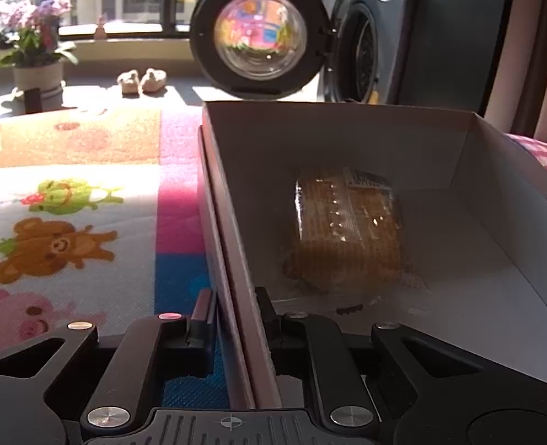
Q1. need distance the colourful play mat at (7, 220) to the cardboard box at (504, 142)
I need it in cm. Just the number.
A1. 32

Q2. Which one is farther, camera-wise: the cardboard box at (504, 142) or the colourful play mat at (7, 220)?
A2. cardboard box

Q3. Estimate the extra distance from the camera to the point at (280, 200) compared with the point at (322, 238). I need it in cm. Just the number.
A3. 6

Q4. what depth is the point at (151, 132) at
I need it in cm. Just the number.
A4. 31

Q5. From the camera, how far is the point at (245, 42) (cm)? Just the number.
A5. 139

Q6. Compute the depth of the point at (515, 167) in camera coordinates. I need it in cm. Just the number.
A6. 24

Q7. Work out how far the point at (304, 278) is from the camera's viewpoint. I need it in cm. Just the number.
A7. 20

